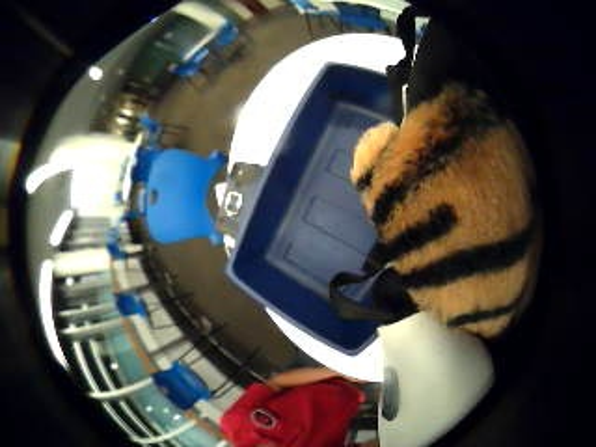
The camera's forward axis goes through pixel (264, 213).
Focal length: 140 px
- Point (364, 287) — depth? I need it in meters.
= 0.213
